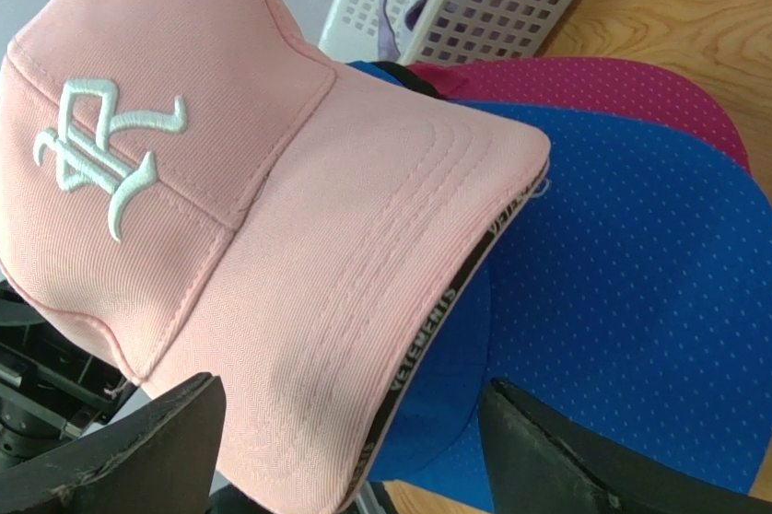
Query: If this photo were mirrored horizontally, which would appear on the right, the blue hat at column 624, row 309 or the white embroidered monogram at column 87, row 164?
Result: the white embroidered monogram
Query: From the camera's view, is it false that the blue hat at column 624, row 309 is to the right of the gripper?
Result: no
